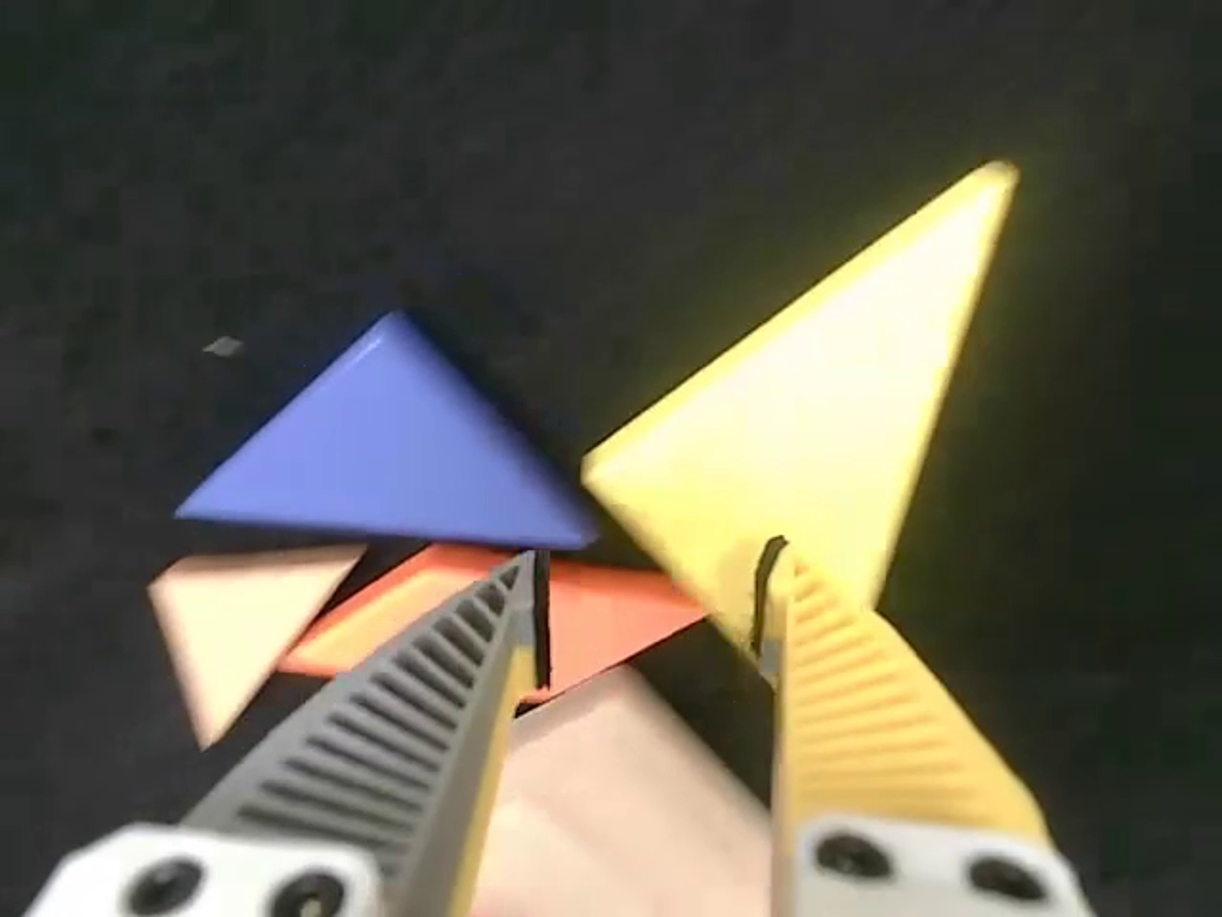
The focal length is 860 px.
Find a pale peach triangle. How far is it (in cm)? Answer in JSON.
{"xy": [230, 621], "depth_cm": 16.0}
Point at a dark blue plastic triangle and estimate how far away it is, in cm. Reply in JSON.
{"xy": [392, 449], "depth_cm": 14.1}
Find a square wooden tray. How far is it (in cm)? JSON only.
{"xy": [611, 803], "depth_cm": 17.8}
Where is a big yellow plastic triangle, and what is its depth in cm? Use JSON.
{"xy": [802, 411], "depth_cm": 13.5}
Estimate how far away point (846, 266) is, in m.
0.128
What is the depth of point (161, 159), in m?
0.127
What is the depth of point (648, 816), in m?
0.180
